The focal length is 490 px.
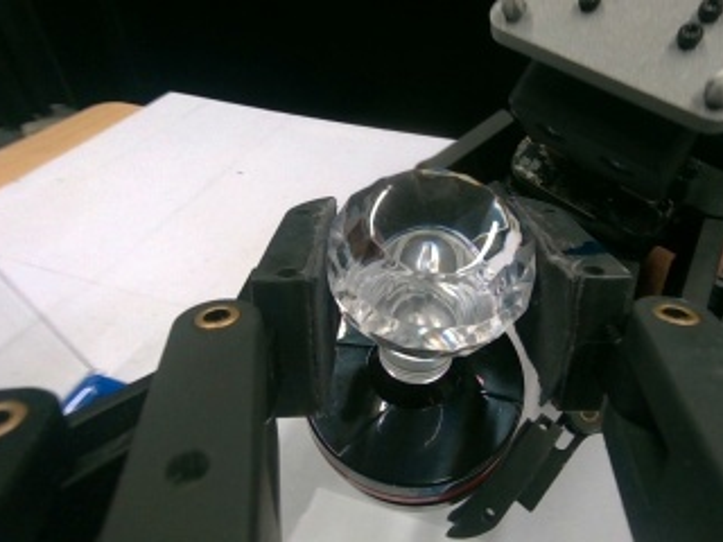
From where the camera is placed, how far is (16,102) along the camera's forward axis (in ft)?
6.25

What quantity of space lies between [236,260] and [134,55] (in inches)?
43.04

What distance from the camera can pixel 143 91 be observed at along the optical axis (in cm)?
125.2

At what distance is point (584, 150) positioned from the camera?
0.390 feet

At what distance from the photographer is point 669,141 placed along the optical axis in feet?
0.33

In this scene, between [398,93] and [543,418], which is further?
[398,93]

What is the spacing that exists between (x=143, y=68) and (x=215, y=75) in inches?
10.40

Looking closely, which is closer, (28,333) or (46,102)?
(28,333)

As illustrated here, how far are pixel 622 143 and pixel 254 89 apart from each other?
1.01 meters

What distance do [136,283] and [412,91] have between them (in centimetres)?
61.5

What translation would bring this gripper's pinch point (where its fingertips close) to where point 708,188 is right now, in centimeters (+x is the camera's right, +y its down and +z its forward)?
(8.4, -1.8, 2.2)

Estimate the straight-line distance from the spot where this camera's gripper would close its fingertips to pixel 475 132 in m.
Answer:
0.07

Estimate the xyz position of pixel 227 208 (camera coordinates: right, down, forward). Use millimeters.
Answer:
(-102, -48, 384)

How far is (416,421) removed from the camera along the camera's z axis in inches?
4.07

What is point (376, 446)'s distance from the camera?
102 mm

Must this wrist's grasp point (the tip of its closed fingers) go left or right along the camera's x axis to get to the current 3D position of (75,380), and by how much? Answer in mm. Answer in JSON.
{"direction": "left", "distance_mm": 159}

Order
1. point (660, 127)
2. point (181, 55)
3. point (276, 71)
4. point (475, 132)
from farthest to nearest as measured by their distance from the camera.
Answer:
1. point (181, 55)
2. point (276, 71)
3. point (475, 132)
4. point (660, 127)

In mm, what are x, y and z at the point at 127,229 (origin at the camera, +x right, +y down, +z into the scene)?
(-167, -30, 364)

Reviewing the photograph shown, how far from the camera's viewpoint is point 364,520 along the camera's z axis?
0.20 meters

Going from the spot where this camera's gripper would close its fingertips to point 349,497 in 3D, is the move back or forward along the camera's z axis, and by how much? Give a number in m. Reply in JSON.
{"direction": "forward", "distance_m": 0.103}

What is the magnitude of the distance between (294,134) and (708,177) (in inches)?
15.87

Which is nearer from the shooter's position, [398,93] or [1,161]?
[1,161]

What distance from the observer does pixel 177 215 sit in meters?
0.38

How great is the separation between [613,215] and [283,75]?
0.92 metres

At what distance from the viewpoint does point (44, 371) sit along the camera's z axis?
266 mm

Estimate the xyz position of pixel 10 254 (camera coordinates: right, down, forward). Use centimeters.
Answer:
(-23.5, -1.1, 34.4)

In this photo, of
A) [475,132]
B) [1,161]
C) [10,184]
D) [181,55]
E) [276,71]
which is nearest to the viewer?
[475,132]
